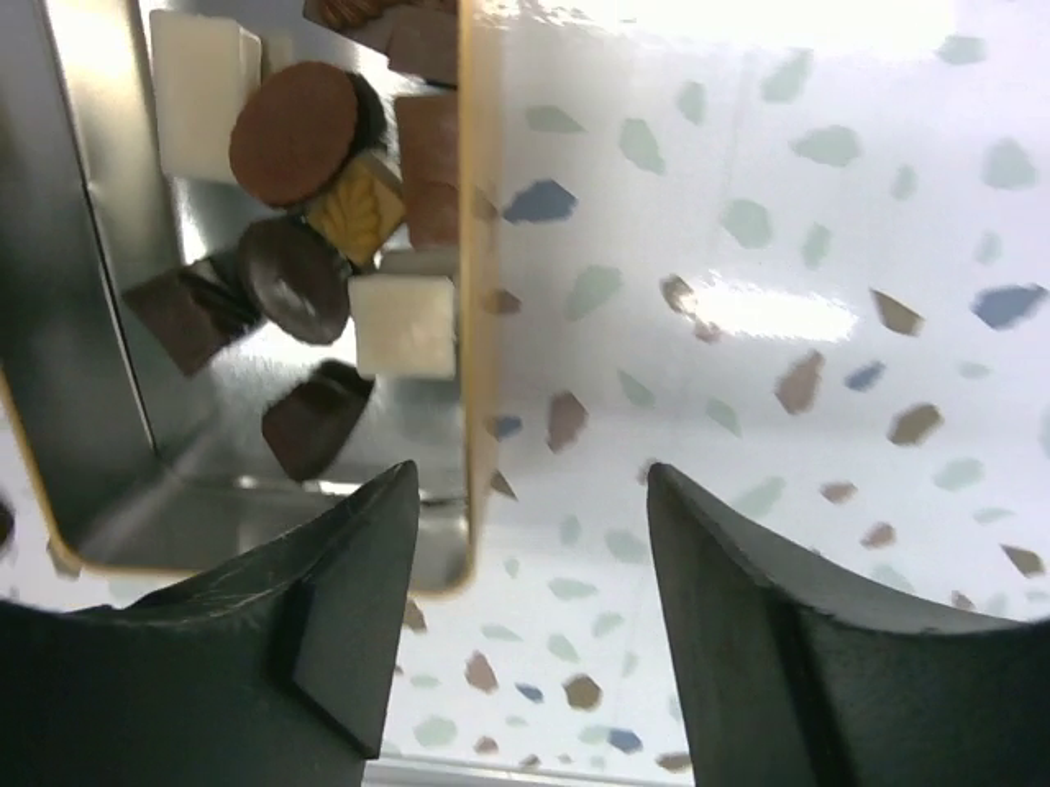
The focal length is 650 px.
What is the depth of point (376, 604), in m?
0.112
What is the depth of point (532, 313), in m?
0.189
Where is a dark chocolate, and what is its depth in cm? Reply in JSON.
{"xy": [307, 425], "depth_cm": 18.1}
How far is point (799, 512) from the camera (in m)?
0.213
